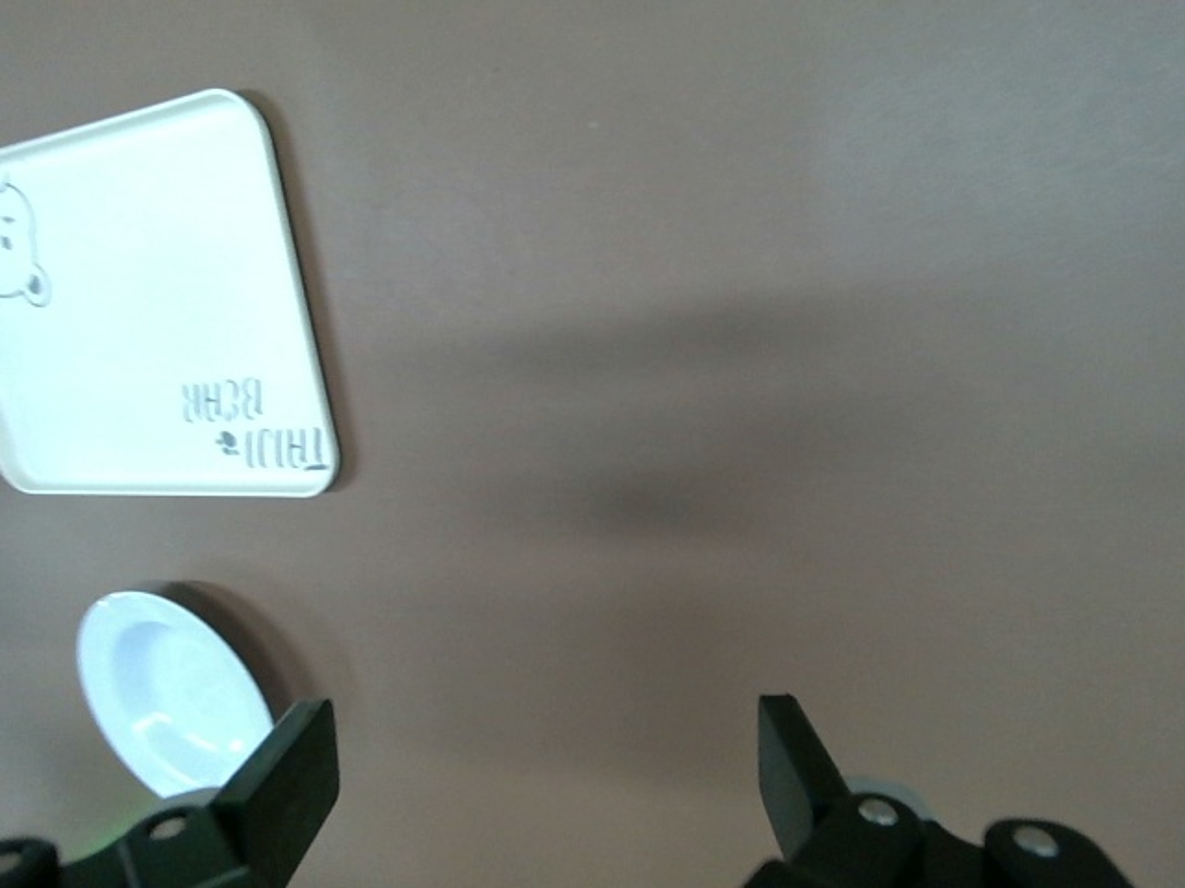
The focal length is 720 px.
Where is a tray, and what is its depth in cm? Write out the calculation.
Location: (162, 370)
Opposite edges: (169, 102), (169, 494)
Size in pixels = 494 - 102 = 392 px
Actual size: about 29.0 cm
Distance = focal length * actual size / size in pixels = 720 * 29.0 / 392 = 53.3 cm
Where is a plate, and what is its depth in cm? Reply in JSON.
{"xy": [174, 702], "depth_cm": 63.8}
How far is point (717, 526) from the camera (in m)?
0.407
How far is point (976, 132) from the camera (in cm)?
31.0
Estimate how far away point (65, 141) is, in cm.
49.9
